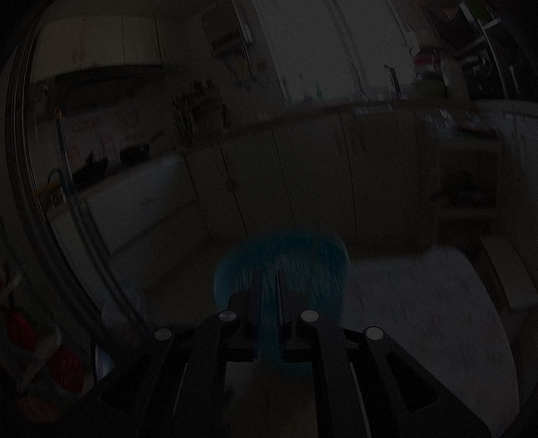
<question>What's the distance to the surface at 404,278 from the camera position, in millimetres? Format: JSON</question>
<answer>{"result_mm": 302}</answer>
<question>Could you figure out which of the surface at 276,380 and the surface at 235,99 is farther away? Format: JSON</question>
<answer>{"result": "surface at 235,99"}</answer>
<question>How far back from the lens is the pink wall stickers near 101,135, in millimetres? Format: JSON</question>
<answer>{"result_mm": 1149}</answer>
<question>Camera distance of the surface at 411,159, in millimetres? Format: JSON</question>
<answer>{"result_mm": 765}</answer>
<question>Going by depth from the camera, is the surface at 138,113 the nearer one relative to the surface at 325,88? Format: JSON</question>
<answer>{"result": false}</answer>
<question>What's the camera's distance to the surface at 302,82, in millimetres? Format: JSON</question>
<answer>{"result_mm": 1283}</answer>
